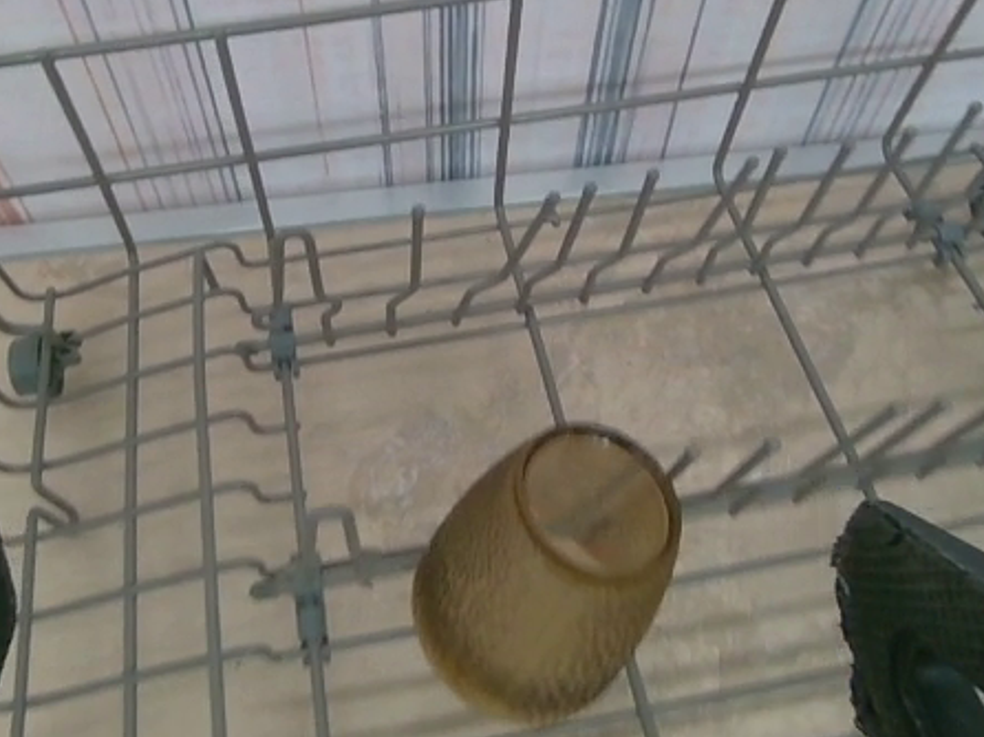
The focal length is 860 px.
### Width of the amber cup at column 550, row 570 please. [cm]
6.5

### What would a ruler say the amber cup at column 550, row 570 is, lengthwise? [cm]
9.7

